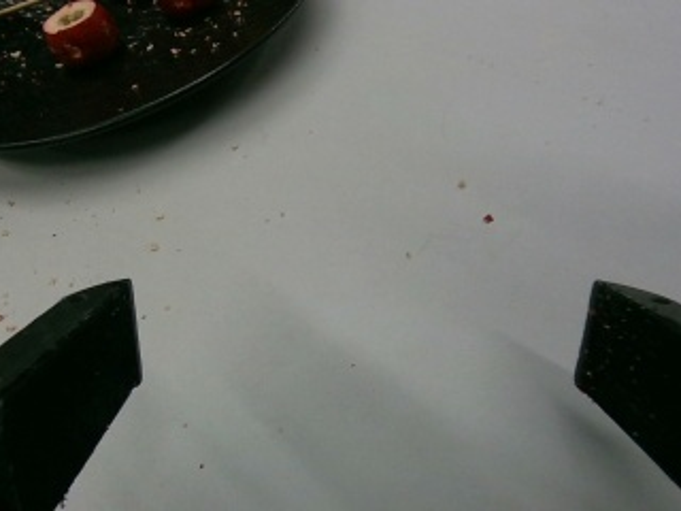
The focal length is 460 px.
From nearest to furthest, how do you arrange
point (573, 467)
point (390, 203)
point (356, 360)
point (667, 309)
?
point (667, 309), point (573, 467), point (356, 360), point (390, 203)

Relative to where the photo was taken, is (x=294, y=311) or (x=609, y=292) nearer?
(x=609, y=292)

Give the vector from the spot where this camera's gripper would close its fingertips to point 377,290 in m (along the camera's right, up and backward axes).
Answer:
(0.008, -0.003, -0.017)

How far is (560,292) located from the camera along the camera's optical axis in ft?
0.400

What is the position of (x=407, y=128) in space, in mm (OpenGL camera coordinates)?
(24, 45, -166)

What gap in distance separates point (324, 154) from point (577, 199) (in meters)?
0.082

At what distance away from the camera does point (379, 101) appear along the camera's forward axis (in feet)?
0.580

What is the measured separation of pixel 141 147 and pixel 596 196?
0.164 meters

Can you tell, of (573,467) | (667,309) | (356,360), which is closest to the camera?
(667,309)

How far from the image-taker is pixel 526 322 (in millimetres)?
119

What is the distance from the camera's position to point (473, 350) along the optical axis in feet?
0.383

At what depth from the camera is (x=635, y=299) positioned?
0.253ft

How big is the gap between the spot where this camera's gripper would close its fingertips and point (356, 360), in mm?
22

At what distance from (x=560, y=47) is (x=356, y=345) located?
0.140m

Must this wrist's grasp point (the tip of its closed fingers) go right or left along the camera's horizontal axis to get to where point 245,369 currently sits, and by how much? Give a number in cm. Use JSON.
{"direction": "left", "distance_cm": 2.8}

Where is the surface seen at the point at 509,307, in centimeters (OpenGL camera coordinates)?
(4.3, -1.3, -12.2)

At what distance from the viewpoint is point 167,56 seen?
202 mm

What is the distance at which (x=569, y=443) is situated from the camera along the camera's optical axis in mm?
102

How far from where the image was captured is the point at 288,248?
0.471ft

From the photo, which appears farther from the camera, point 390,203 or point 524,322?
point 390,203

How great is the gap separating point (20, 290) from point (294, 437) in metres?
0.110

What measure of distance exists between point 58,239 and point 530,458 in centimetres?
16.3

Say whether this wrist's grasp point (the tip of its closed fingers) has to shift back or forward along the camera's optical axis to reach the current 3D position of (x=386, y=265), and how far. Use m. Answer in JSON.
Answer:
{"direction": "forward", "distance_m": 0.022}

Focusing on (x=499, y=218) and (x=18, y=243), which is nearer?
(x=499, y=218)

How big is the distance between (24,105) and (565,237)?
21.9cm

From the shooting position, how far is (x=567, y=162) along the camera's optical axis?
14.6 centimetres

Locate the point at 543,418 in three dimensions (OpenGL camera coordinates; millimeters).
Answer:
(45, -36, -105)
